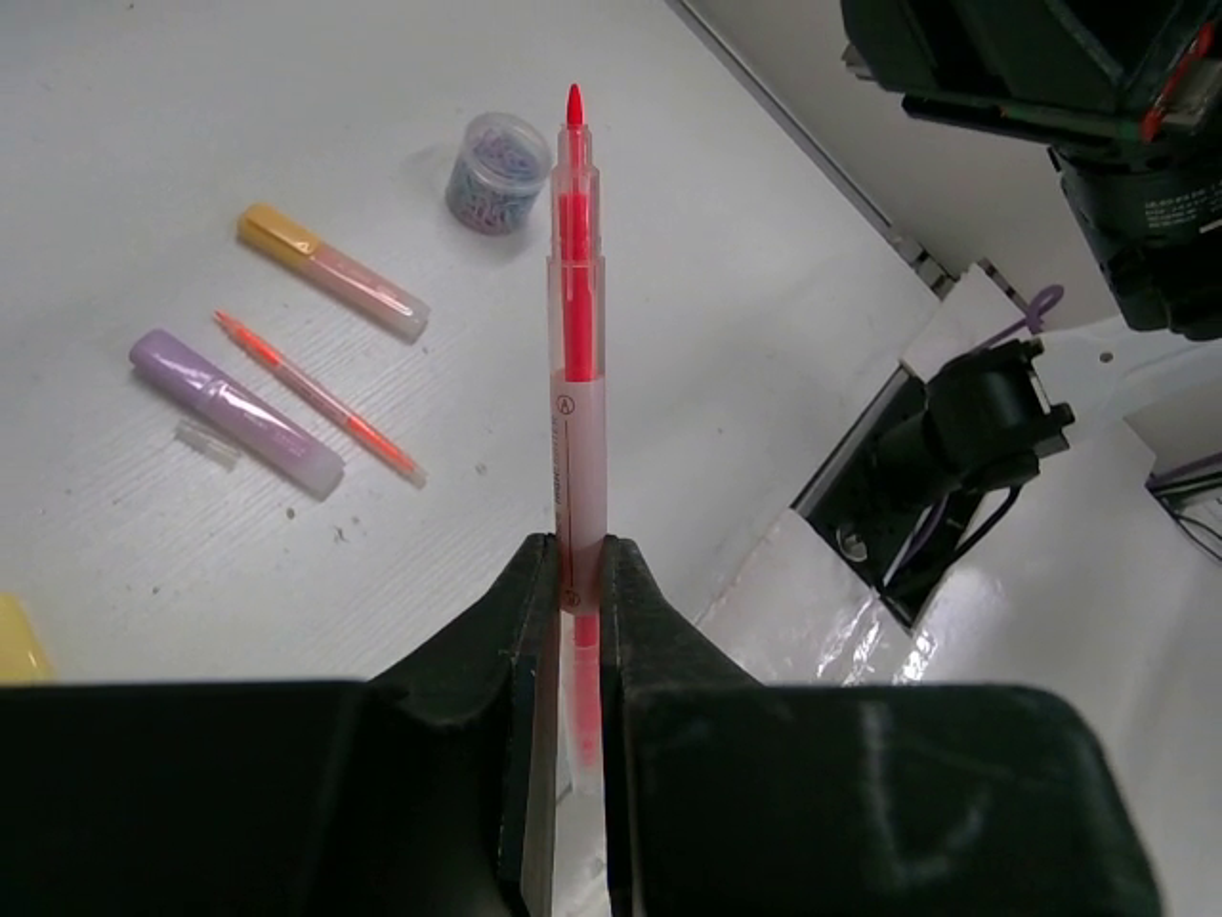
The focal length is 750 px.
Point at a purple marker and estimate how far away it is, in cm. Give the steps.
Pixel: (159, 354)
Edge pixels: (138, 342), (338, 483)
Size in the image = √((338 - 138)² + (483 - 342)²) = 245 px
Actual size ≈ 12.0 cm
Distance = focal length · actual size / size in the image = 750 · 12.0 / 245 = 36.7 cm
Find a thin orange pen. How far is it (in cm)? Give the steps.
Pixel: (287, 371)
Edge pixels: (215, 316), (424, 480)
Size in the image = √((424 - 215)² + (480 - 316)²) = 266 px
Actual size ≈ 14.6 cm
Distance = focal length · actual size / size in the image = 750 · 14.6 / 266 = 41.2 cm
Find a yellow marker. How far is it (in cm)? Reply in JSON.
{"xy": [23, 663], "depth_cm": 31.0}
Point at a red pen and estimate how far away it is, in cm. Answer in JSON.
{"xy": [575, 266], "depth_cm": 12.2}
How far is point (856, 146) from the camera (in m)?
0.740
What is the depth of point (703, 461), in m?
0.517
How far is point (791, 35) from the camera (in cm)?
71.5
